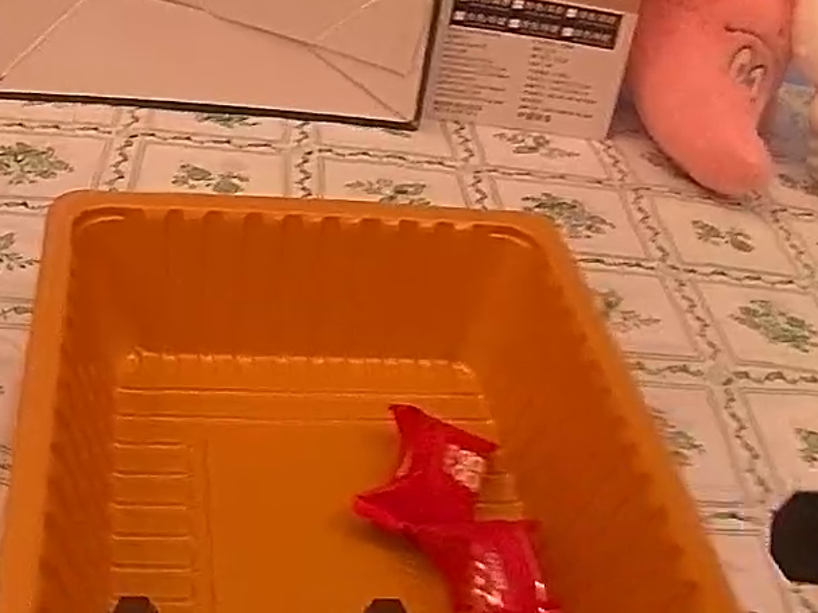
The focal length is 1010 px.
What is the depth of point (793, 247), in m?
0.562
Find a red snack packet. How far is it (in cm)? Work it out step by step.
Pixel: (437, 481)
Opposite edges: (402, 533), (447, 423)
Apparent size = √((447 − 402)² + (533 − 423)²) = 119 px
Actual size ≈ 4.6 cm
Depth = focal length × actual size / apparent size = 1010 × 4.6 / 119 = 39.0 cm
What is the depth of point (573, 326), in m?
0.381
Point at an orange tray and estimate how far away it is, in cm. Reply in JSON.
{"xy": [220, 360], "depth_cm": 43.6}
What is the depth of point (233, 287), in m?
0.425
